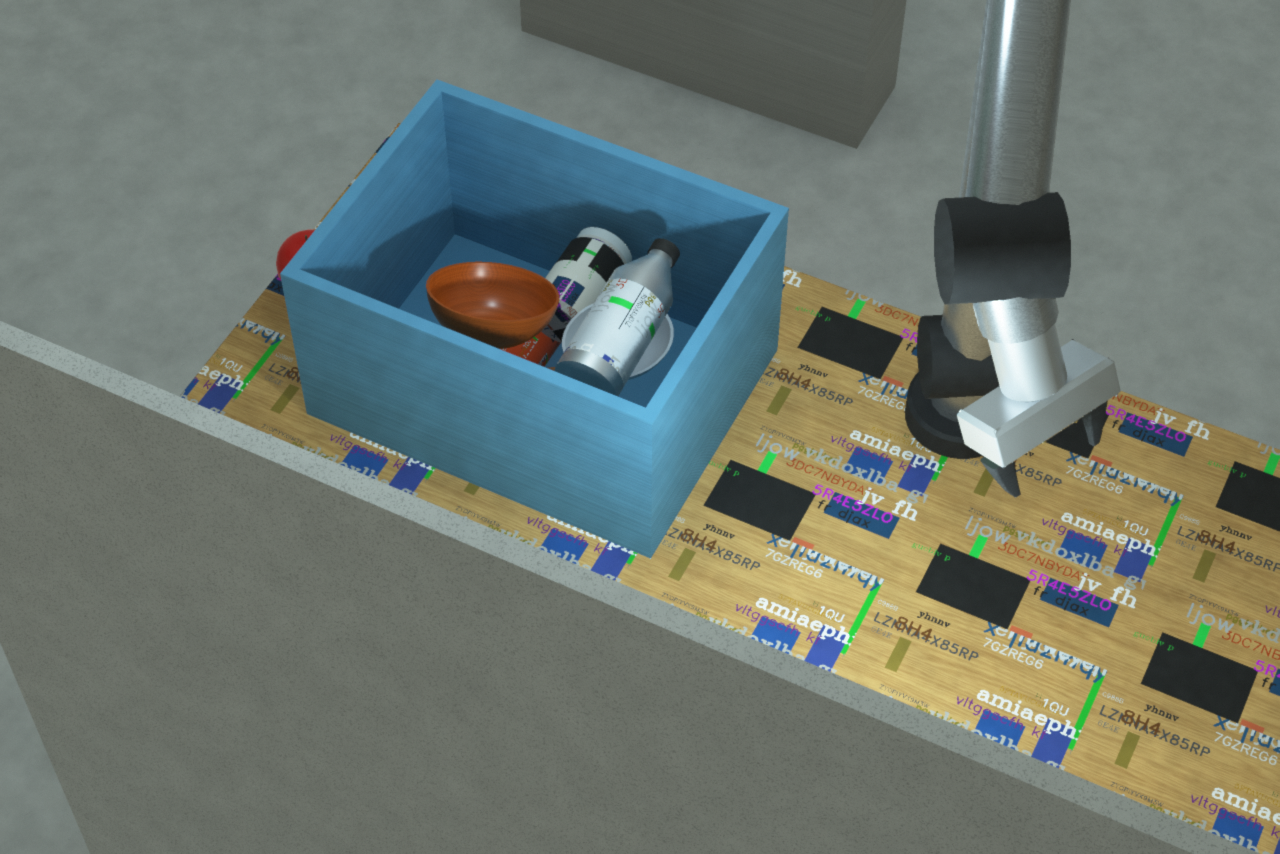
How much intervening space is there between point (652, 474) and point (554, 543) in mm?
170

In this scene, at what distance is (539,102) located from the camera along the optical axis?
147.72 inches

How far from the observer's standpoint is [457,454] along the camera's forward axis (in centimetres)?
222.7

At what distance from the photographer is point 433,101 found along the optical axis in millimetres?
2278

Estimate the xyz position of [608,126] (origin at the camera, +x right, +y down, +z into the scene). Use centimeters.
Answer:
(-5.3, -50.3, 371.8)

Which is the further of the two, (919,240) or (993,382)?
(919,240)

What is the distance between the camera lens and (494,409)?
213.3 centimetres

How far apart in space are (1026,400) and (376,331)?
65.3 cm

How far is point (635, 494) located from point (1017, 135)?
22.34 inches

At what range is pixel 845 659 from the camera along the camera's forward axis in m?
2.130

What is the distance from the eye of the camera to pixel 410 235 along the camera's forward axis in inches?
92.51

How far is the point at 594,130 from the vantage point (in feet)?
12.179

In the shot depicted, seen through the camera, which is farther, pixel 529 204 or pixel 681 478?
pixel 529 204

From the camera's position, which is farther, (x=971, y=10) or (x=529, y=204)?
(x=971, y=10)

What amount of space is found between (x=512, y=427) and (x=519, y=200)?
1.066ft

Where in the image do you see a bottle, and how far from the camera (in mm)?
(622,321), 2134 mm

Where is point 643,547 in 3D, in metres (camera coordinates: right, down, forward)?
(0.003, 0.119, 2.191)

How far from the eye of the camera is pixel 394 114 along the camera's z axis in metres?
3.734
